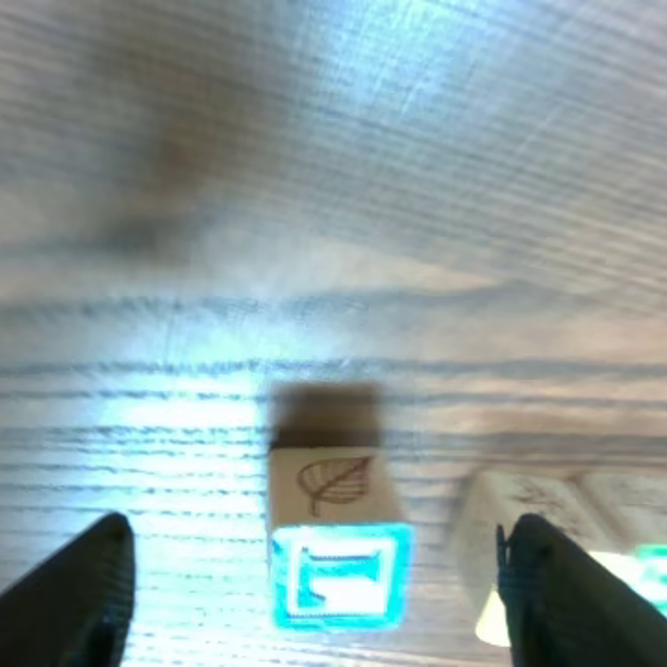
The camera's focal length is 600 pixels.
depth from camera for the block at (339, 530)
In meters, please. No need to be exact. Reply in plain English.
Relative to the camera, the block at (339, 530) sits at a depth of 0.13 meters.

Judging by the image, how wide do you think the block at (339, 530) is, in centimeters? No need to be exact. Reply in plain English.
The block at (339, 530) is approximately 3 centimeters in width.

